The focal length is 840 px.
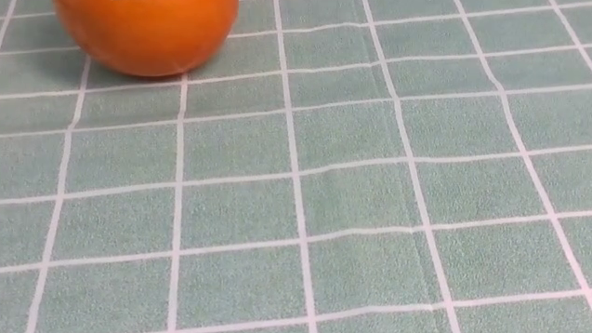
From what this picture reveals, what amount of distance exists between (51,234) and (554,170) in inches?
7.83

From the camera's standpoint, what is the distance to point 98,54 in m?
0.40

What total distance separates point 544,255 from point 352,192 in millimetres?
78

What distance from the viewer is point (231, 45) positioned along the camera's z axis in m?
0.43

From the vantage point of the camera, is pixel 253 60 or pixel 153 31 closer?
pixel 153 31

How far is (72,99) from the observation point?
40.1 centimetres

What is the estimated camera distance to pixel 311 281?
298 millimetres

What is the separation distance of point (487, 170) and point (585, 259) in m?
0.06

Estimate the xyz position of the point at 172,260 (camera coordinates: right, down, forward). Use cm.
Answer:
(-4.6, 3.5, 31.0)

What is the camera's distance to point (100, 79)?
41.3cm

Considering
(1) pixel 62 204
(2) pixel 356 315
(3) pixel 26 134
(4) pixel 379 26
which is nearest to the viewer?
(2) pixel 356 315

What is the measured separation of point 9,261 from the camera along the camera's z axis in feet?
1.04

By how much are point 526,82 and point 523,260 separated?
11.7 centimetres

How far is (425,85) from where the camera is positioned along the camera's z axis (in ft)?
1.28

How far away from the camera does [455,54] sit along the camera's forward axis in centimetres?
41.0

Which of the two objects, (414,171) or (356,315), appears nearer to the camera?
(356,315)

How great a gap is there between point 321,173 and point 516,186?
78mm

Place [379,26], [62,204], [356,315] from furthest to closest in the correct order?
1. [379,26]
2. [62,204]
3. [356,315]

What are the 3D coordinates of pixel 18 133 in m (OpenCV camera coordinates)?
(-0.123, -0.014, 0.381)

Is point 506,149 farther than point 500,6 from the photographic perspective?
No

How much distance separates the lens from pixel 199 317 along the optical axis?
11.32 inches

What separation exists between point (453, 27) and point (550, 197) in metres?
0.14

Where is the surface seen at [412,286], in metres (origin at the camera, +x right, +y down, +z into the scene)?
(0.041, 0.042, 0.292)
